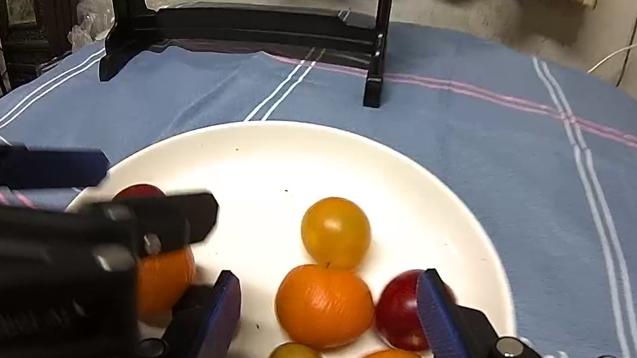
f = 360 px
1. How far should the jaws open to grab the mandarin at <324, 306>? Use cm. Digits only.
4.3
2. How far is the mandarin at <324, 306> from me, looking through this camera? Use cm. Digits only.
14.3
